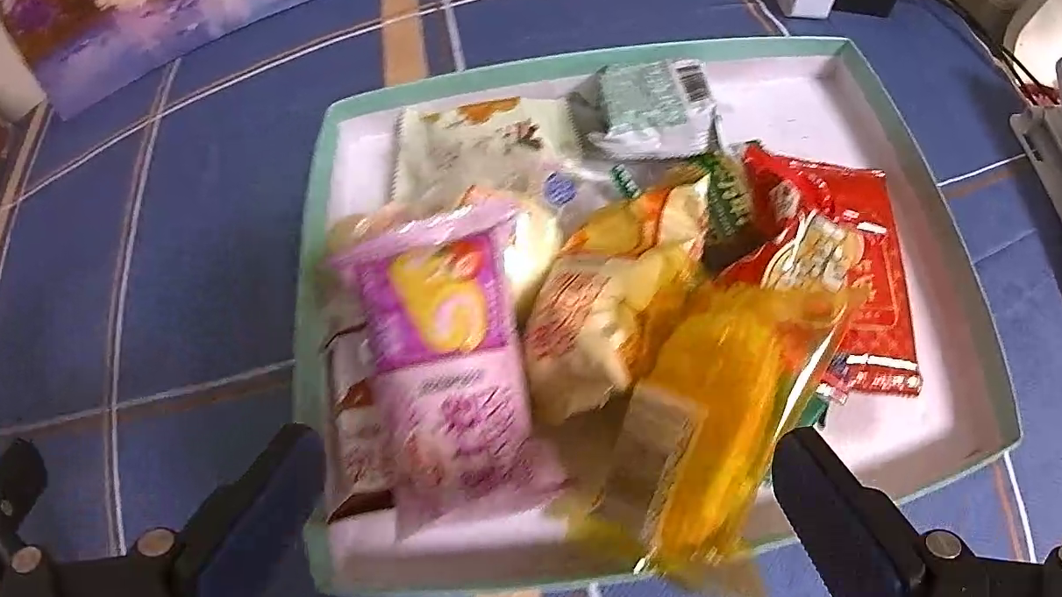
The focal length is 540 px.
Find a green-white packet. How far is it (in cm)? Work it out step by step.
Location: (650, 100)
Edges: (604, 113), (716, 106)
Span in the image = √((716 − 604)² + (113 − 106)²) = 112 px
Actual span ≈ 4.9 cm
Distance from the camera = focal length × actual span ÷ span in the image = 540 × 4.9 ÷ 112 = 23.6 cm
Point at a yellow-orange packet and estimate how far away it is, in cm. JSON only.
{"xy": [720, 424], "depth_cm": 13.5}
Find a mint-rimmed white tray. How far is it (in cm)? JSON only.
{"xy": [922, 214], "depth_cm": 22.1}
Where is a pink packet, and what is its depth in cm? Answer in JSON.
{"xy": [448, 345], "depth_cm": 15.7}
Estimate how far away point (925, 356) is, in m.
0.20
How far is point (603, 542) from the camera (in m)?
0.19
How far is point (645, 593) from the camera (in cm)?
17.8
